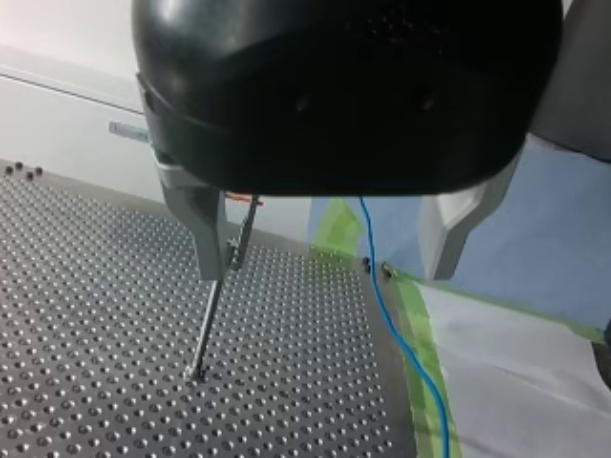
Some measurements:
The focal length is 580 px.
**For the spot at pixel 577,285 and the spot at pixel 37,88, whose distance to the camera is larger?
(A) the spot at pixel 37,88
(B) the spot at pixel 577,285**
(A)

**What's the depth of the spot at pixel 283,329 in this frame?
(A) 1.32 m
(B) 0.61 m
(C) 2.86 m**
(B)

**What's the camera depth reading for the spot at pixel 0,407?
(A) 0.67 m
(B) 0.14 m
(C) 0.39 m
(D) 0.23 m**
(C)

**Which is further into the scene, the spot at pixel 21,298 or the spot at pixel 484,235?
(A) the spot at pixel 21,298
(B) the spot at pixel 484,235**
(B)

**From where this photo was taken, how far away is the spot at pixel 491,287?
(A) 2.23 m
(B) 3.31 m
(C) 1.02 m
(D) 1.51 m**
(C)

**Tell me the distance between the spot at pixel 0,407 and the spot at pixel 21,298.
(A) 0.15 m
(B) 0.21 m**
(A)

